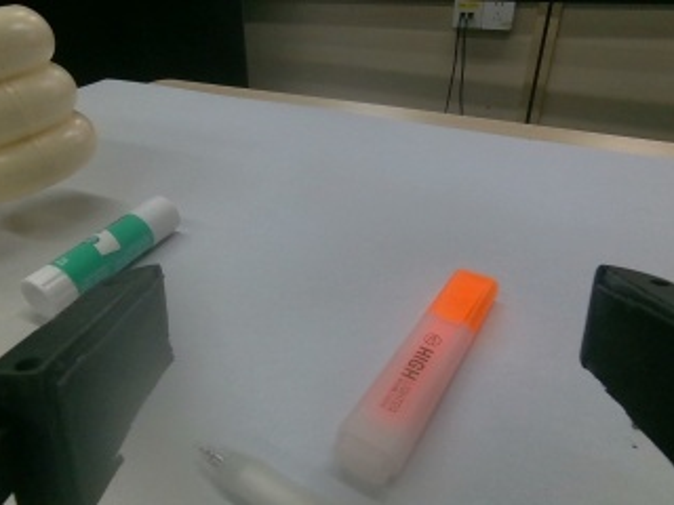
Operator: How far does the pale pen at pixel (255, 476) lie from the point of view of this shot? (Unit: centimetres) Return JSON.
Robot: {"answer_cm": 15.7}
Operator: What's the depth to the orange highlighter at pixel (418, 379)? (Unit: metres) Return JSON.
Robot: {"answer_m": 0.179}
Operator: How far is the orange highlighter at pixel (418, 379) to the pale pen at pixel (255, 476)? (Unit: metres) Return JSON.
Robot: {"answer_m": 0.069}
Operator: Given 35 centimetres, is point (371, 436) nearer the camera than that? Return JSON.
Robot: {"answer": true}
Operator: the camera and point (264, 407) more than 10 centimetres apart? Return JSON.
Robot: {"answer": true}
